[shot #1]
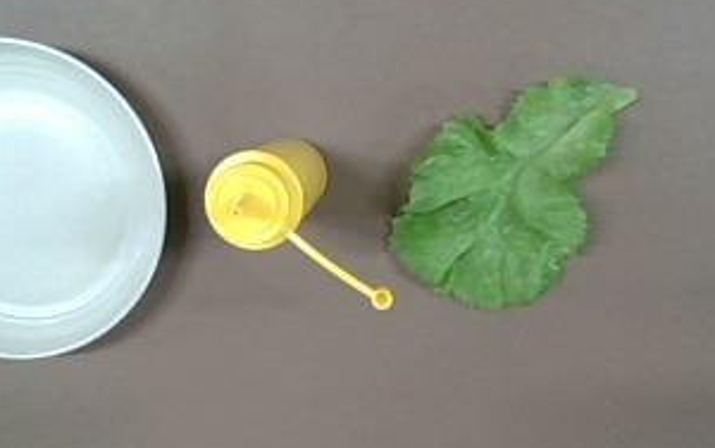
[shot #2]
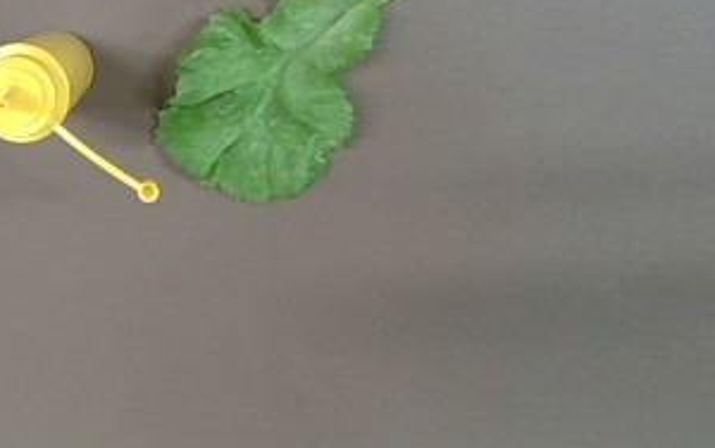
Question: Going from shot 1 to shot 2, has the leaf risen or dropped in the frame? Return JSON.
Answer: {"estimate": "risen"}

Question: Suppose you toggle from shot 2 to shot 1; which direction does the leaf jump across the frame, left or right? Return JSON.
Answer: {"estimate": "right"}

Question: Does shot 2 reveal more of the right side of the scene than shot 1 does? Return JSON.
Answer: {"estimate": "yes"}

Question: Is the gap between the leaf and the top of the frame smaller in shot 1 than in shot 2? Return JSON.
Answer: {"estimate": "no"}

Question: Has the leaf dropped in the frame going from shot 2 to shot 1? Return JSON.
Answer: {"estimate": "yes"}

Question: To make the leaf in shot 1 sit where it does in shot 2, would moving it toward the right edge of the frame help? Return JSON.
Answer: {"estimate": "no"}

